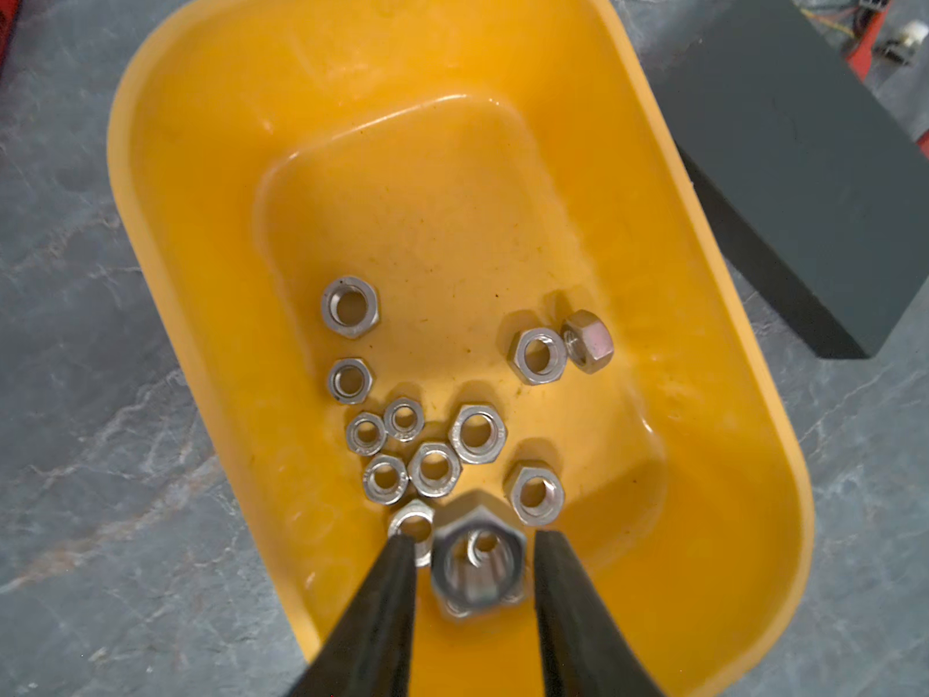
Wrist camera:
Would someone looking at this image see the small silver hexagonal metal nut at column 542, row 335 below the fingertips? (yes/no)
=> No.
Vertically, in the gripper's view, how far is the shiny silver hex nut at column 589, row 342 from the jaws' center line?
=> I'd say 0.9 cm up.
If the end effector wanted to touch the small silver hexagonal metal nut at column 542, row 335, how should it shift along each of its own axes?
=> Approximately 3.5 cm to the right, 0.9 cm up and 9.9 cm forward.
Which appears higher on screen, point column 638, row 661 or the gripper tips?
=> The gripper tips are higher in the frame.
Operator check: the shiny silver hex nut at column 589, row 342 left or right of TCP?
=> The shiny silver hex nut at column 589, row 342? right.
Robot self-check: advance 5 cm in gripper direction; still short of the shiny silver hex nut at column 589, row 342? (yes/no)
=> Yes.
